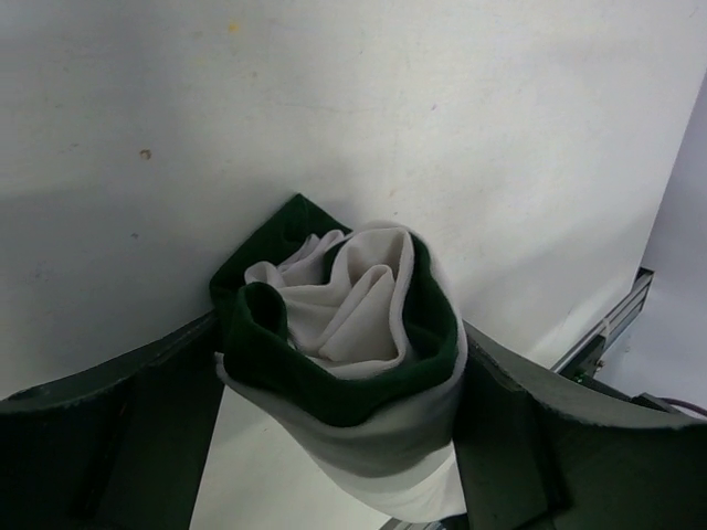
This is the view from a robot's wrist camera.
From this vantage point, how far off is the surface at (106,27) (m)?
0.101 meters
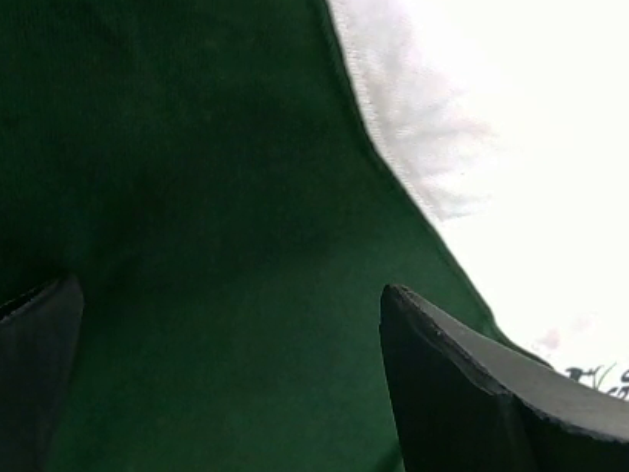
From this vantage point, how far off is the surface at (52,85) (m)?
0.118 meters
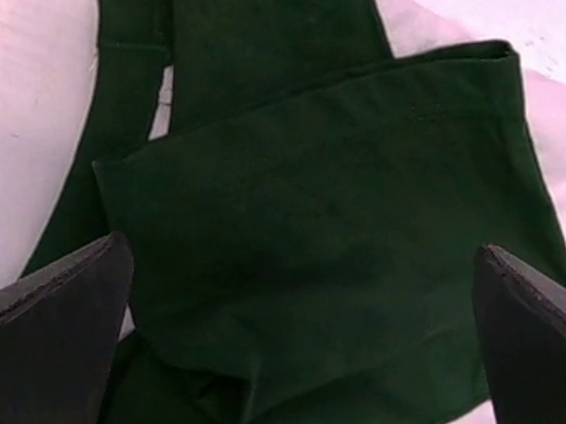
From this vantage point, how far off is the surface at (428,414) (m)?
0.315 meters
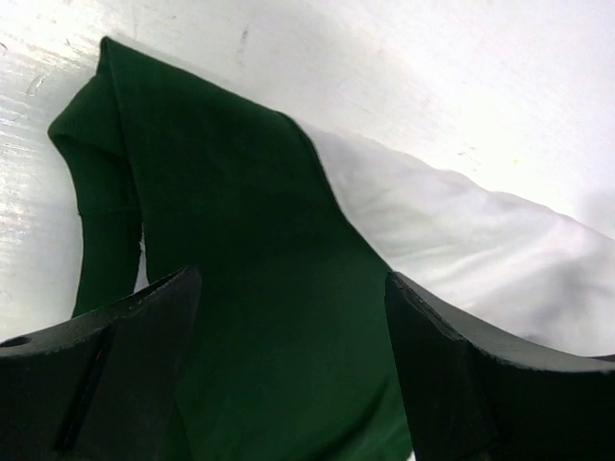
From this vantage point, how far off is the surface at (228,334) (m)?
0.200 meters
